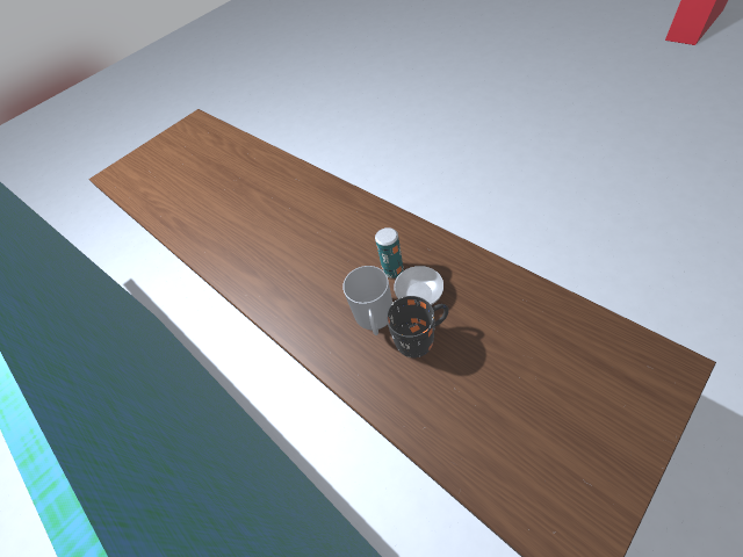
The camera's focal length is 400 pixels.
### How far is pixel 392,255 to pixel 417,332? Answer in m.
0.18

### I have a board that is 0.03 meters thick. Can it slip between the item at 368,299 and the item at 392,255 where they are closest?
Yes.

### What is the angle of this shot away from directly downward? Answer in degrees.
37

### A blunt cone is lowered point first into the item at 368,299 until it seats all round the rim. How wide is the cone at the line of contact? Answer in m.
0.09

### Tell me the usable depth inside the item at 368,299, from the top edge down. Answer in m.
0.11

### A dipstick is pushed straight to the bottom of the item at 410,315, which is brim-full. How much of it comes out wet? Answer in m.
0.10

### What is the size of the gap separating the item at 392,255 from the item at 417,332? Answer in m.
0.13

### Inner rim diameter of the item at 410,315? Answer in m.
0.09

